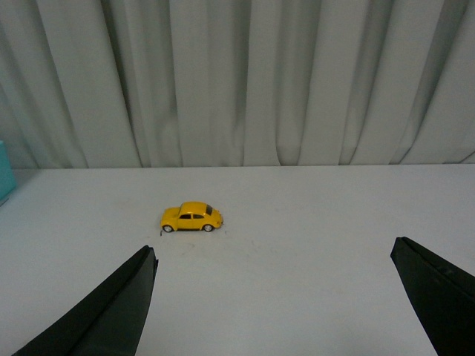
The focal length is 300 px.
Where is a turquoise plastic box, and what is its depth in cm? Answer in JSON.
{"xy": [7, 179], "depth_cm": 59.8}
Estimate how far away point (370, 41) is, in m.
0.533
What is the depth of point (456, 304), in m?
0.072
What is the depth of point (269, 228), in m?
0.503
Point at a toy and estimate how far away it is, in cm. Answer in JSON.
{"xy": [195, 215], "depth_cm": 47.0}
